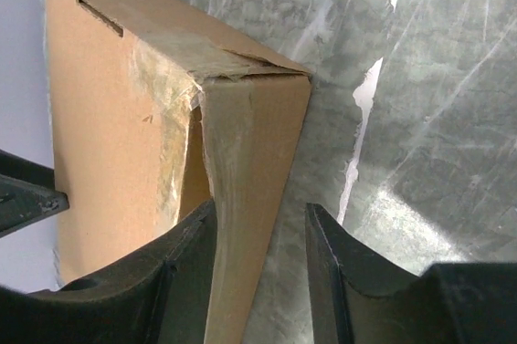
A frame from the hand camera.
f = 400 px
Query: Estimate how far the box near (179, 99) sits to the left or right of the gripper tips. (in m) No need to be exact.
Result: 0.03m to the left, approximately.
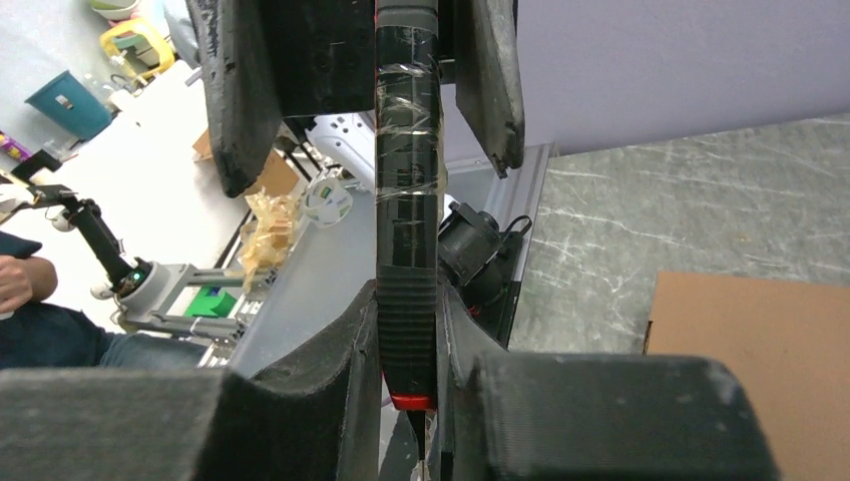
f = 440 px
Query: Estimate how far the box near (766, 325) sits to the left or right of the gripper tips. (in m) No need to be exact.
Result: 0.29m to the right, approximately.
